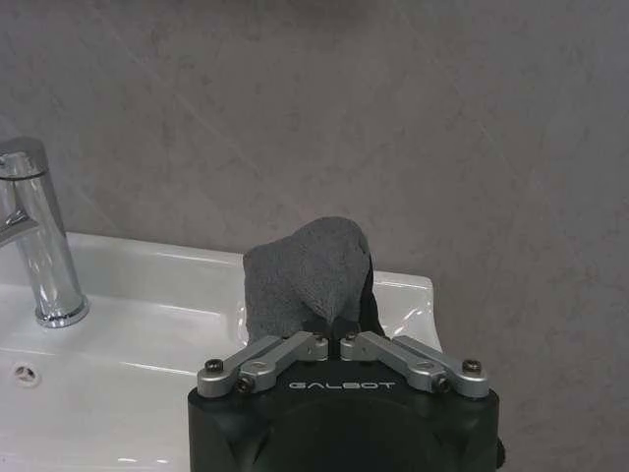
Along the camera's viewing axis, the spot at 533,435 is 54 cm out.
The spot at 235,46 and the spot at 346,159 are 15 cm apart.
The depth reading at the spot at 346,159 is 40 cm.
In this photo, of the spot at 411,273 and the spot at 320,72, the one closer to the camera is the spot at 320,72.
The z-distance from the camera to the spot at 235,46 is 36 cm.
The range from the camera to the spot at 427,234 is 43 cm.
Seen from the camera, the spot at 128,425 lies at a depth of 38 cm.
